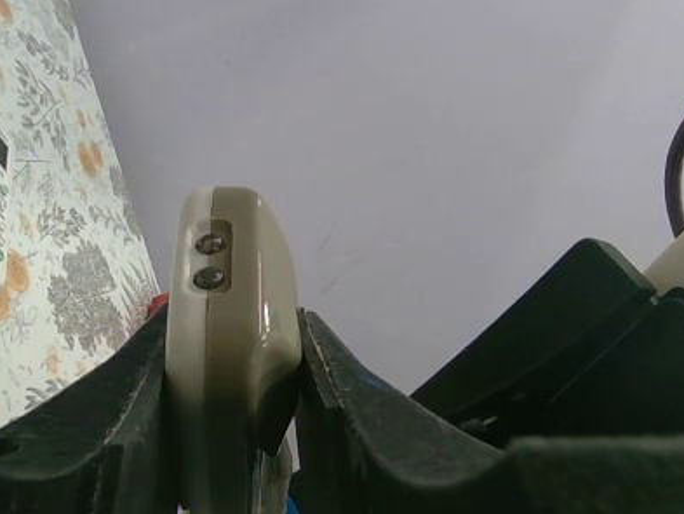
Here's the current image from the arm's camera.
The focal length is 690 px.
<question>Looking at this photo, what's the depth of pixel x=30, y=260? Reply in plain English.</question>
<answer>Along the camera's viewing axis, pixel x=30, y=260 is 458 mm out.</answer>
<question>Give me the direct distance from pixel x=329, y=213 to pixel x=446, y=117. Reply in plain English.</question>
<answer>As the crow flies, pixel x=329, y=213 to pixel x=446, y=117 is 174 mm.</answer>
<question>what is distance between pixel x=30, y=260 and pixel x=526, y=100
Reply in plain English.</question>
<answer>The 3D distance between pixel x=30, y=260 and pixel x=526, y=100 comes to 582 mm.</answer>
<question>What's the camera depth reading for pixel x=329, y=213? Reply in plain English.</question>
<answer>The depth of pixel x=329, y=213 is 814 mm.</answer>
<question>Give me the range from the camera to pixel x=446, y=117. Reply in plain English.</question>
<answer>Relative to the camera, pixel x=446, y=117 sits at a depth of 810 mm.</answer>
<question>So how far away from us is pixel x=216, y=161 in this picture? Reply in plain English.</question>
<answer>Measured from the camera, pixel x=216, y=161 is 811 mm away.</answer>
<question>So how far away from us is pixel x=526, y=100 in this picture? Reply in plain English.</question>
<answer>From the lens, pixel x=526, y=100 is about 809 mm away.</answer>
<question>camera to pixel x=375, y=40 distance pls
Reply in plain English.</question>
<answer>Along the camera's viewing axis, pixel x=375, y=40 is 807 mm out.</answer>
